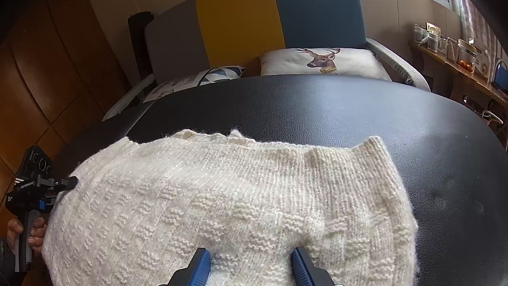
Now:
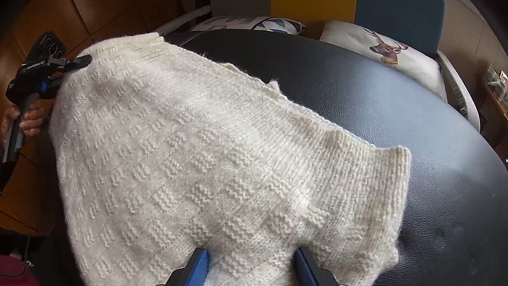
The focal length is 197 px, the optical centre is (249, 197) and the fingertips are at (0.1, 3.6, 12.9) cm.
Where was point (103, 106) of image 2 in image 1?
[82, 207]
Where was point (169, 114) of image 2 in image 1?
[152, 194]
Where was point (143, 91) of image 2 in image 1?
[117, 180]
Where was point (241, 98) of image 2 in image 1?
[215, 155]
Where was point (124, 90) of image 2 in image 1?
[101, 186]
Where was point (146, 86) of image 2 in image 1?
[119, 175]
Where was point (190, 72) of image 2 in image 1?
[157, 152]
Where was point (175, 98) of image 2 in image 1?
[151, 176]
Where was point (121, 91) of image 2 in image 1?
[98, 188]
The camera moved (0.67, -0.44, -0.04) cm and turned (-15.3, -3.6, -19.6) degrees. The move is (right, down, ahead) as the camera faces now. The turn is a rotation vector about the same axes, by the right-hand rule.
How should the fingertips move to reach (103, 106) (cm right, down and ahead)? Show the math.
In image 1: (82, 207)
Lens distortion: too large to triangulate
Depth by eye ≈ 15.4 cm
Right of the camera ≈ -16.1 cm
Down from the camera ≈ -10.0 cm
From the fingertips = (right, down, depth) − fingertips = (-16.1, -10.0, 15.4) − (0.1, 3.6, 12.9) = (-16.2, -13.6, 2.5) cm
Between the fingers? no
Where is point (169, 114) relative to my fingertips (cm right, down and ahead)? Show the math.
In image 1: (152, 194)
Lens distortion: too large to triangulate
Depth by eye ≈ 14.5 cm
Right of the camera ≈ -6.8 cm
Down from the camera ≈ -6.9 cm
From the fingertips = (right, down, depth) − fingertips = (-6.8, -6.9, 14.5) − (0.1, 3.6, 12.9) = (-6.9, -10.5, 1.6) cm
Between the fingers? no
